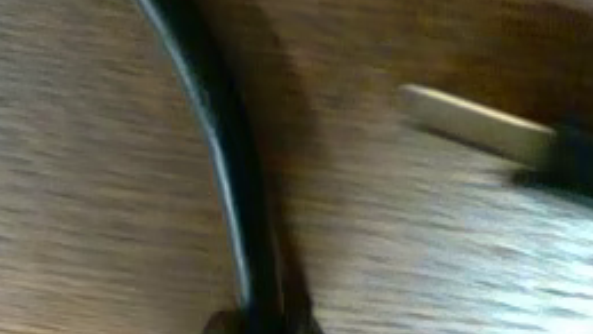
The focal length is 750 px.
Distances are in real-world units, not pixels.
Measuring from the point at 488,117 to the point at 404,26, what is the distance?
14 mm

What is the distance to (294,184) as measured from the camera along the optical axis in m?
0.090

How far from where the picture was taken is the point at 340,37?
3.22 inches

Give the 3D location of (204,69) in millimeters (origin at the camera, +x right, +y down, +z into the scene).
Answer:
(-10, -11, 82)

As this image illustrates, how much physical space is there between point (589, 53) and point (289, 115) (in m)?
0.034

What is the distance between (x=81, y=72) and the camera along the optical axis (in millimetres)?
87

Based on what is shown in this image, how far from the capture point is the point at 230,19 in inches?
3.23

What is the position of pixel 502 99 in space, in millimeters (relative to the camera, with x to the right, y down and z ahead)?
(23, -8, 83)

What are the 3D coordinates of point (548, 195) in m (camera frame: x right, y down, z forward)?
(0.029, 0.003, 0.087)

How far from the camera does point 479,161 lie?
0.284 feet

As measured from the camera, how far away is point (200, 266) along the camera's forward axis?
0.097m

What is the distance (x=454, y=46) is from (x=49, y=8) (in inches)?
1.82

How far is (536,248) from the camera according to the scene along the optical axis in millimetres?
91

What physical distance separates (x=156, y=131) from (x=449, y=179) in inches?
1.38

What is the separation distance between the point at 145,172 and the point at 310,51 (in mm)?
26

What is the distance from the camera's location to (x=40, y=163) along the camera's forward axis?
93 millimetres

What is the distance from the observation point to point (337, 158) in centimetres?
8.8
